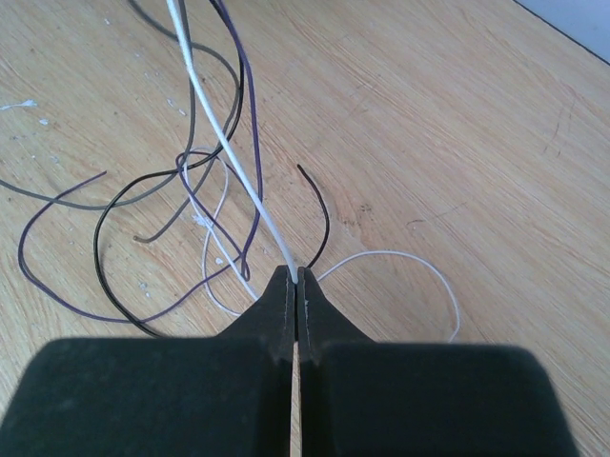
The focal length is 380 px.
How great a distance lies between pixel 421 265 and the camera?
29.4cm

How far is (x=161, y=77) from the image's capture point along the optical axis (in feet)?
1.104

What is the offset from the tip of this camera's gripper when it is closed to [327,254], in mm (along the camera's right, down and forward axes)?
(21, 0, 140)

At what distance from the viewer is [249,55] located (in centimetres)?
36.0

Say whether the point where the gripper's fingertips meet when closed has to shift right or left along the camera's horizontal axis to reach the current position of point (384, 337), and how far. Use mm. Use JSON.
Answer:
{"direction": "right", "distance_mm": 61}

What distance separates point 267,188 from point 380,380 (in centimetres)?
28.0

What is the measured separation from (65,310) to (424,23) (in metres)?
0.437

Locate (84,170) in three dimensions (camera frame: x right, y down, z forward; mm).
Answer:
(-175, -47, 291)

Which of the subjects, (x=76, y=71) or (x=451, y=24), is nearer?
(x=76, y=71)

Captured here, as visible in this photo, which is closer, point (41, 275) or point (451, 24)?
point (41, 275)

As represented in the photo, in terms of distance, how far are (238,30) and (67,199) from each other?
9.01 inches

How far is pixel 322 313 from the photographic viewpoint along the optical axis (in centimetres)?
9.5

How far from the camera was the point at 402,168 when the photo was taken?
0.328 m

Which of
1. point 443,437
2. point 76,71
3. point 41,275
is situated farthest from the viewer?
point 76,71

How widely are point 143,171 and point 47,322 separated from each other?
0.415 feet

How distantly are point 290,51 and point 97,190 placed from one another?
8.72 inches

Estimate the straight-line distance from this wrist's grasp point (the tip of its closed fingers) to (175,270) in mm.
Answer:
150

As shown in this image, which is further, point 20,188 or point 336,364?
point 20,188

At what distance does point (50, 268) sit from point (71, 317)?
0.040m

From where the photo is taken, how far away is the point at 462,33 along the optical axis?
1.347ft

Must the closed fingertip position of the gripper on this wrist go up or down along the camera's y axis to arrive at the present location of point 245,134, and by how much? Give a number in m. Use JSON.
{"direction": "up", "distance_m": 0.101}

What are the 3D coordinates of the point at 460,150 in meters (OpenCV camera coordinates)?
(0.142, -0.074, 0.345)

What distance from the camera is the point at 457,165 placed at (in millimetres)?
338

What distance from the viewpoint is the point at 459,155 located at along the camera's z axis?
1.122ft

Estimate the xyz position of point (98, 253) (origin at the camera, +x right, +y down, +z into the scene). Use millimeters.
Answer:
(-150, 17, 267)

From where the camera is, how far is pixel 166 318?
25.5 centimetres

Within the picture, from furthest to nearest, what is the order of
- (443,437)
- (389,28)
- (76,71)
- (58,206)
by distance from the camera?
(389,28)
(76,71)
(58,206)
(443,437)
